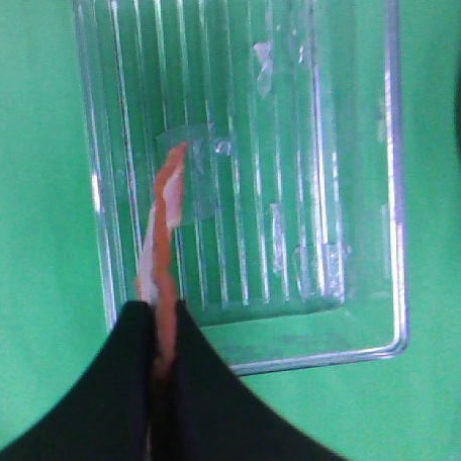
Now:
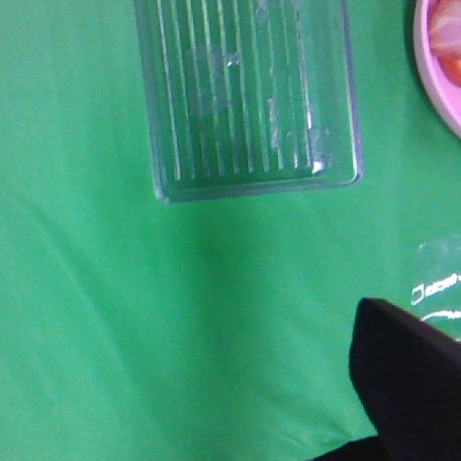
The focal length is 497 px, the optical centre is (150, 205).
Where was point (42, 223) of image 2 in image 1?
out of view
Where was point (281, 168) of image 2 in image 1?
[286, 298]
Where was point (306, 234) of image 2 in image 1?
[319, 383]
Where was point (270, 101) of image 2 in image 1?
[273, 207]
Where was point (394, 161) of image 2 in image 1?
[435, 285]
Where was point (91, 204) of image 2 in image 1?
[19, 351]
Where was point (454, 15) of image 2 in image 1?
out of view
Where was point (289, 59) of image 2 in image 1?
[301, 147]
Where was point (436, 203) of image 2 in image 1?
out of view
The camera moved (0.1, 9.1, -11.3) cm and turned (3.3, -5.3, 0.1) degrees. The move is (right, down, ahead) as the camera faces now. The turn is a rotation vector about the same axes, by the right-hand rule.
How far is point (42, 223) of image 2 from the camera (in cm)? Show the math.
In image 1: out of view, so can't triangulate
Depth by eye ≈ 37.4 cm
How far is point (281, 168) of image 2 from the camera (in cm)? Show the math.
In image 1: (286, 298)
Lens distortion: small
With the camera's turn undone = (286, 298) rotated by (-3.3, 5.3, -0.1) degrees = (339, 331)
Parallax in y = 331 − 168 = 163 px
Pixels from centre = 331 − 205 = 126 px
Depth = (focal length × move down − pixels from centre × move ahead) / parallax = (497 × 9.1 − 126 × (-11.3)) / 163 = (4522.7 − (-1423.8)) / 163 = 5946.5 / 163 = 36.5 cm
